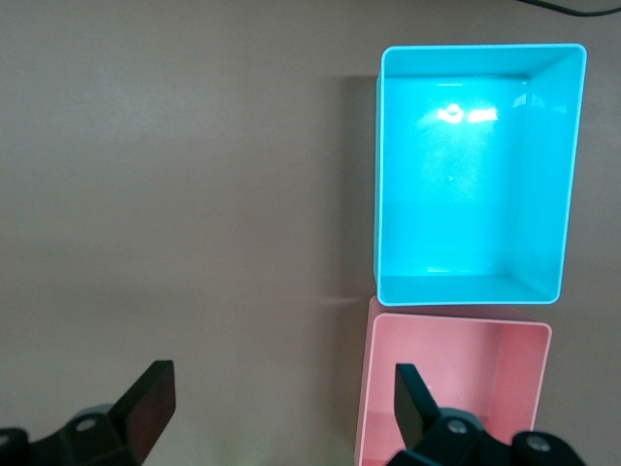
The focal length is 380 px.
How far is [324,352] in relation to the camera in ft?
1.897

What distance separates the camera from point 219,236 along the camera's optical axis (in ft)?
1.776

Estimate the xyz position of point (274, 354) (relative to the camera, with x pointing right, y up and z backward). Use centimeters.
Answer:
(-6.0, -18.6, -57.9)

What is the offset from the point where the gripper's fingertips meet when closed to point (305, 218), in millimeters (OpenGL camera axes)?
(0, 82, -372)

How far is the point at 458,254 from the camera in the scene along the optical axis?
55.3 centimetres

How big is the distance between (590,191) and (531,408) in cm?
31.5

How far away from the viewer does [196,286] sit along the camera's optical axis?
1.830 feet

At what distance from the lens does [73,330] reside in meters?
0.576

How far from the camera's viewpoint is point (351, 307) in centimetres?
56.3

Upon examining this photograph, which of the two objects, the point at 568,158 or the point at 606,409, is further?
the point at 606,409

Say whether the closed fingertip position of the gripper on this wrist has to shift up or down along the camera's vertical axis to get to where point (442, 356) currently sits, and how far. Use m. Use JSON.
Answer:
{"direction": "down", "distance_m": 0.130}

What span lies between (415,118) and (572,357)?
17.36 inches

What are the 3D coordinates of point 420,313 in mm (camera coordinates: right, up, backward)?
(147, -107, -513)

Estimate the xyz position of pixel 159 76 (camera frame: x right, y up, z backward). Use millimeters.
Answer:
(-205, 212, -499)

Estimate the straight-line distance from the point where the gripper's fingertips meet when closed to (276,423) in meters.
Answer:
0.507

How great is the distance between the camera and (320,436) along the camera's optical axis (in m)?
0.609

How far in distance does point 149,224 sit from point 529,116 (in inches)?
21.77

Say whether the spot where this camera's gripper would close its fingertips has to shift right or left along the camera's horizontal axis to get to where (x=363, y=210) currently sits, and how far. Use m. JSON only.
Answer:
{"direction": "right", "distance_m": 0.082}

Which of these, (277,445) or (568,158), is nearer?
(568,158)

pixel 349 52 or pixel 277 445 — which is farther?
pixel 277 445

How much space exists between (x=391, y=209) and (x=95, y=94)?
1.433 ft

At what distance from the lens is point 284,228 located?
0.538m

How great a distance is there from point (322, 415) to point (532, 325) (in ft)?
1.120

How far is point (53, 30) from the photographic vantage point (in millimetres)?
491

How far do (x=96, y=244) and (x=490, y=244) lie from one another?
1.898ft
